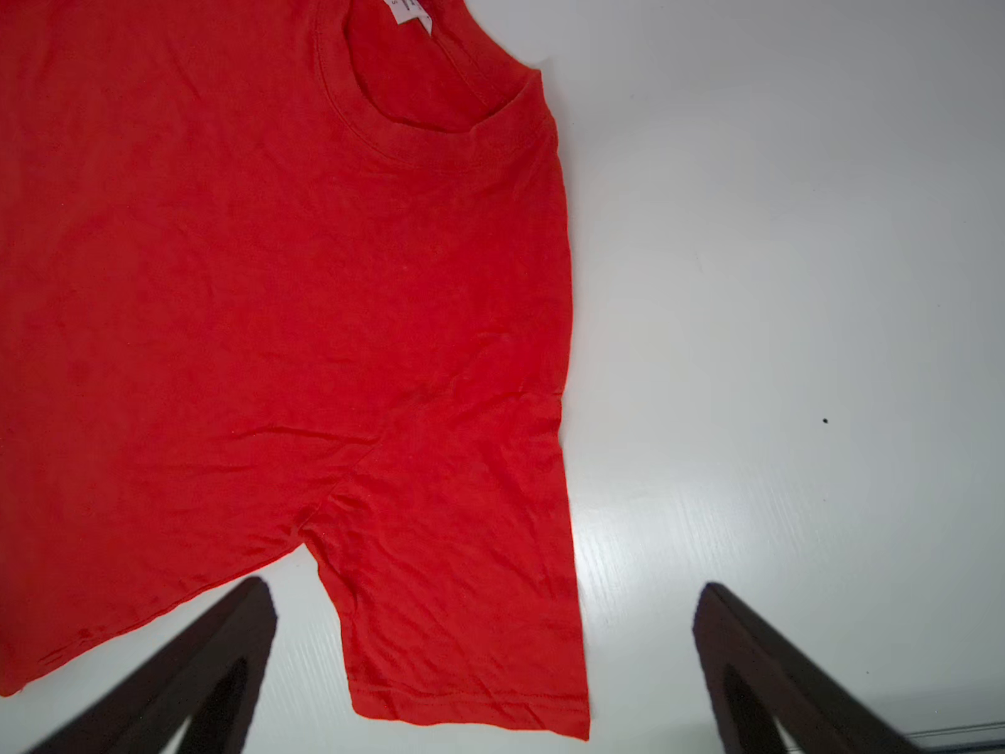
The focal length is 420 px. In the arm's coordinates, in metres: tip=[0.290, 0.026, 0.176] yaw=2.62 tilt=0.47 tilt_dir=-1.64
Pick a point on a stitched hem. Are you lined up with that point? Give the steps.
Stitched hem: pixel (508, 710)
Where the gripper would land: (537, 445)
Gap right in the image ≈ -0.018 m
Gap up in the image ≈ -0.165 m
Image right, in the arm's axes = (cos(yaw), sin(yaw)) = (cos(2.62), sin(2.62)) = (-0.867, 0.498)
Image up, in the arm's axes = (-sin(yaw), cos(yaw)) = (-0.498, -0.867)
Move = gap right × image right + gap up × image up = -0.018 × (-0.867, 0.498) + (-0.165) × (-0.498, -0.867) = (0.098, 0.134) m
Goal = tip + move = (0.290, 0.026) + (0.098, 0.134) = (0.388, 0.160) m
Length of the move = √(0.098² + 0.134²) = 0.166 m
Lined up (within 0.02 m)? 0.166 ≥ 0.02, so no
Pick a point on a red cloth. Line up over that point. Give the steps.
Red cloth: pixel (219, 244)
Where the gripper would land: (537, 445)
Gap right in the image ≈ -0.227 m
Gap up in the image ≈ 0.123 m
Image right, in the arm's axes = (cos(yaw), sin(yaw)) = (cos(2.62), sin(2.62)) = (-0.867, 0.498)
Image up, in the arm's axes = (-sin(yaw), cos(yaw)) = (-0.498, -0.867)
Move = gap right × image right + gap up × image up = -0.227 × (-0.867, 0.498) + 0.123 × (-0.498, -0.867) = (0.136, -0.220) m
Goal = tip + move = (0.290, 0.026) + (0.136, -0.220) = (0.426, -0.194) m
Length of the move = √(0.136² + (-0.220)²) = 0.259 m
Already lined up (within 0.02 m)? 0.259 ≥ 0.02, so no
